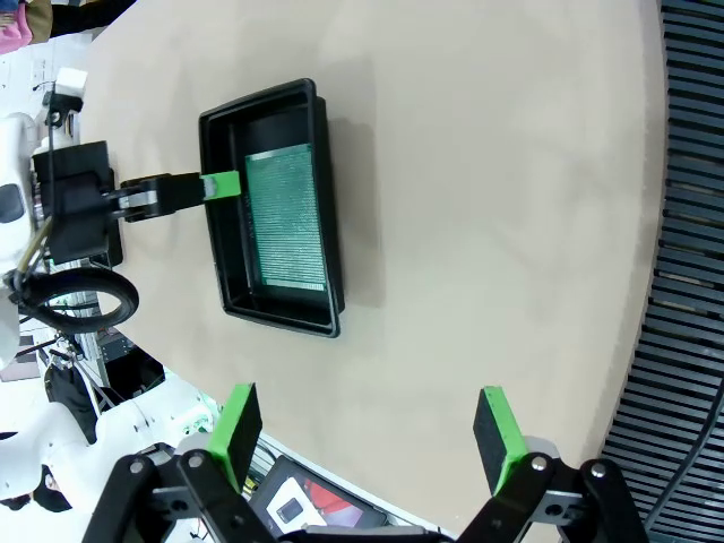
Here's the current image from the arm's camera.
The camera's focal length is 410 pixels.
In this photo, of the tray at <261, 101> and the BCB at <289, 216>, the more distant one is the BCB.
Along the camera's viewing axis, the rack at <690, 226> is 15.6 cm out.
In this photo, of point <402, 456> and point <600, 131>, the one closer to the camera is point <600, 131>.
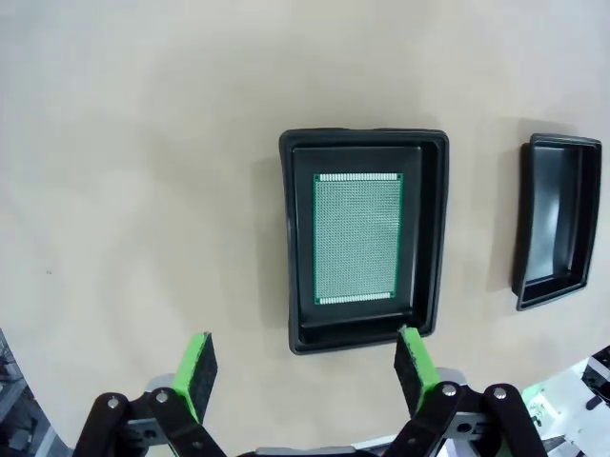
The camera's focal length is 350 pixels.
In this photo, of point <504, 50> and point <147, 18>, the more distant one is point <504, 50>.
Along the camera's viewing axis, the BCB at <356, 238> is 30.4 cm out.
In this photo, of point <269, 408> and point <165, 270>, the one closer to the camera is point <165, 270>.
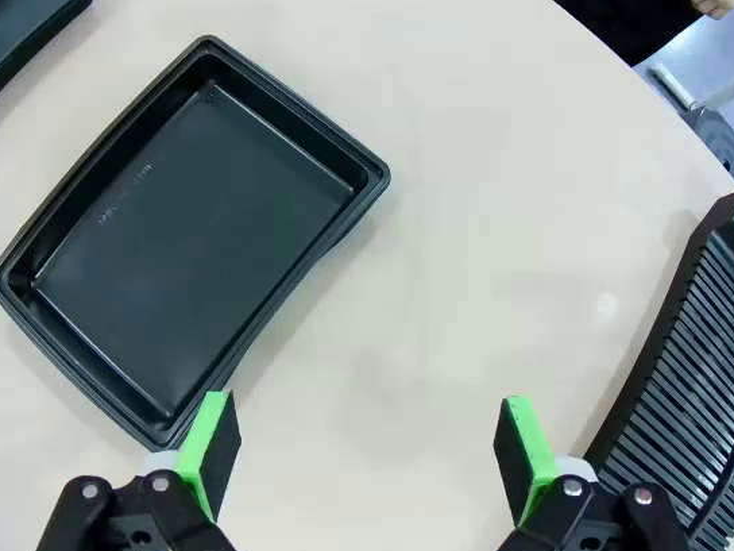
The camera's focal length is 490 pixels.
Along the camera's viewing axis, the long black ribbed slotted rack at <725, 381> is 28.0 cm out.
